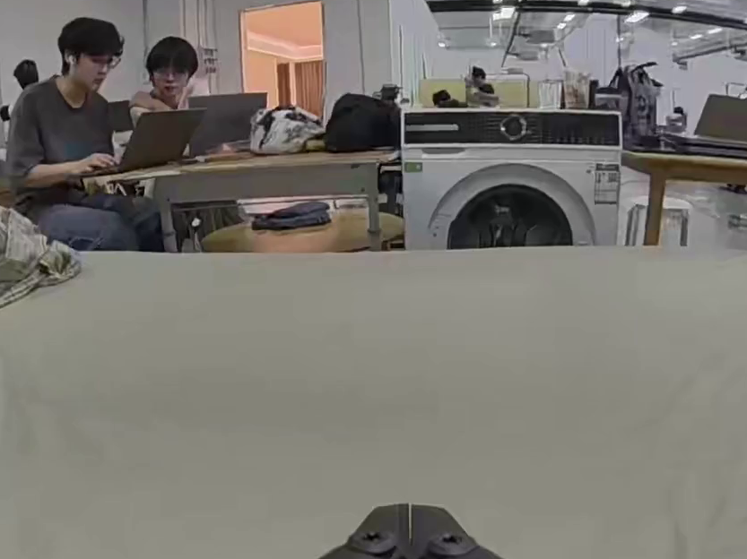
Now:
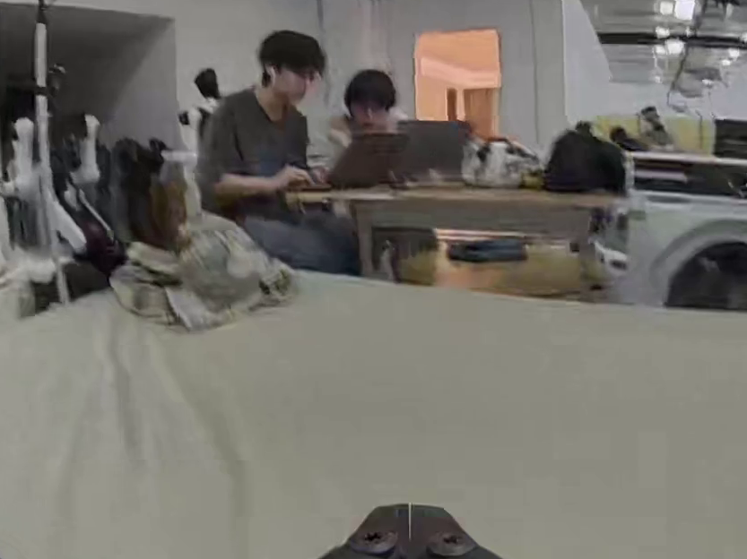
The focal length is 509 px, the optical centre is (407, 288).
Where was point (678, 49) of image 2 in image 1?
[510, 14]
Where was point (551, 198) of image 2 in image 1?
[332, 158]
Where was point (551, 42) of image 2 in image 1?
[376, 12]
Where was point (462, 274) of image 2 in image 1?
[266, 242]
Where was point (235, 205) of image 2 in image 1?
[41, 195]
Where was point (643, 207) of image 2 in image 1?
[419, 159]
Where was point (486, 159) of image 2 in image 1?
[269, 127]
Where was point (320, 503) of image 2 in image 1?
[35, 437]
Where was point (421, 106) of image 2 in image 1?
[248, 82]
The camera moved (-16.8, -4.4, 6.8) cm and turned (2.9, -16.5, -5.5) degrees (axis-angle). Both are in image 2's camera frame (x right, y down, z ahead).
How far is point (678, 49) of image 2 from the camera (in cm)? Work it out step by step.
In image 1: (510, 14)
Lens distortion: too large to triangulate
Depth by eye ≈ 640.0 cm
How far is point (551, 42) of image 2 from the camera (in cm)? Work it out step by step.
In image 1: (376, 12)
Lens distortion: too large to triangulate
Depth by eye ≈ 549.3 cm
